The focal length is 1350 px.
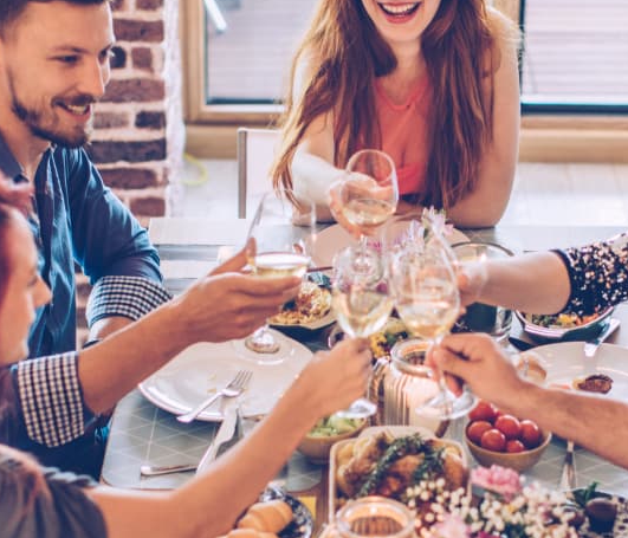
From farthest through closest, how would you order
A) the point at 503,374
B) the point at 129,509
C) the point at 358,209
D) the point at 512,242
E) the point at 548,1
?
the point at 548,1, the point at 512,242, the point at 358,209, the point at 503,374, the point at 129,509

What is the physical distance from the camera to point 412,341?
1891 millimetres

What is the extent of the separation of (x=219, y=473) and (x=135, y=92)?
2.70 m

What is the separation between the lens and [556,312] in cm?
226

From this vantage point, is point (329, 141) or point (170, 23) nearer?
point (329, 141)

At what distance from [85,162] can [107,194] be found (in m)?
0.07

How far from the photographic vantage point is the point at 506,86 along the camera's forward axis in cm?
296

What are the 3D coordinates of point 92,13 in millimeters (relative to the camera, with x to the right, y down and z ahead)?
(-374, -433, 2380)

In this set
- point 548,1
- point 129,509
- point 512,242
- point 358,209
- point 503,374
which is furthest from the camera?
point 548,1

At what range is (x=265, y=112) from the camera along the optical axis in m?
5.44

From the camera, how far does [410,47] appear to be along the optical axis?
2.95m

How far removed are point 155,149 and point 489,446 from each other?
247 centimetres

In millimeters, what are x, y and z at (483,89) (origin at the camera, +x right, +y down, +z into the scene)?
(366, -388, 2936)

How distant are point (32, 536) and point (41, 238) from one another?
1.11 metres

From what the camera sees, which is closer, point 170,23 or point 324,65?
point 324,65

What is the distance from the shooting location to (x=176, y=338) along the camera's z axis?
1.96 m

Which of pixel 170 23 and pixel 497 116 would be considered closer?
pixel 497 116

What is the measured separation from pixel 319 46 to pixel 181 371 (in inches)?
41.0

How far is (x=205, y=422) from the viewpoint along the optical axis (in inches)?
79.7

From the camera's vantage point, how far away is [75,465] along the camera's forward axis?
233 cm

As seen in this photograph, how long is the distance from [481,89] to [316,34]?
1.23 feet

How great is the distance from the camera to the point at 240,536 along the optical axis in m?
1.63

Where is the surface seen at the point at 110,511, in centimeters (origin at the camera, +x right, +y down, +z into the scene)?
(-22, 26, 146)
